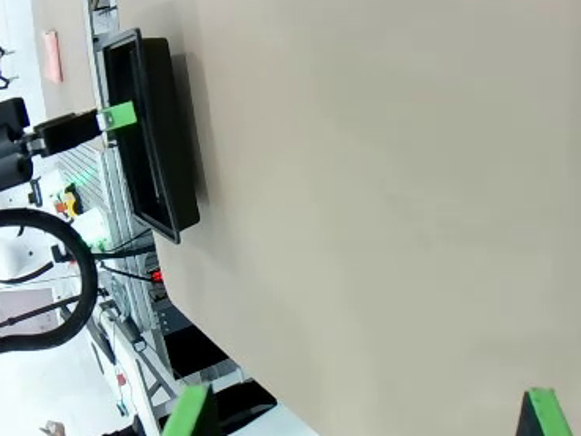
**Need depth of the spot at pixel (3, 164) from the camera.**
50.9 cm.

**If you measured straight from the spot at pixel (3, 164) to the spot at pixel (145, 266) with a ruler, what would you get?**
126.9 cm.

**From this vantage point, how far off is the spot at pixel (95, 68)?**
140.9 cm.

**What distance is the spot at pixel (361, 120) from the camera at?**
30.0 cm.

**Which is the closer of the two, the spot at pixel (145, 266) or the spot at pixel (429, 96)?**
The spot at pixel (429, 96).

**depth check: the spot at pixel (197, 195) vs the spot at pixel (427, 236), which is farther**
The spot at pixel (197, 195).

